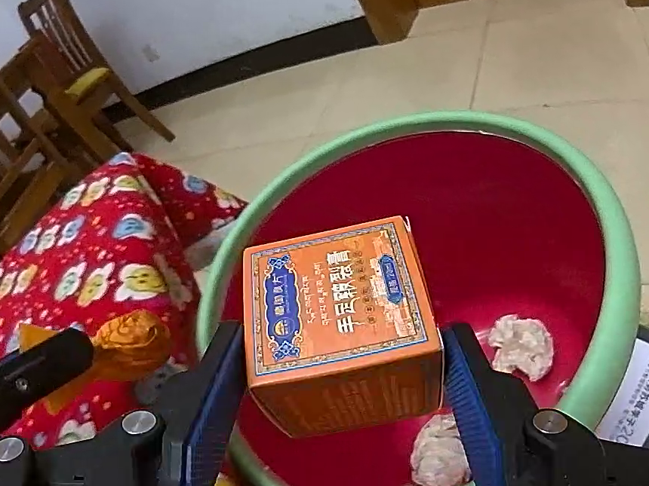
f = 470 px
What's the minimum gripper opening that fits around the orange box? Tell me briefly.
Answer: Best guess: 4.5 cm.
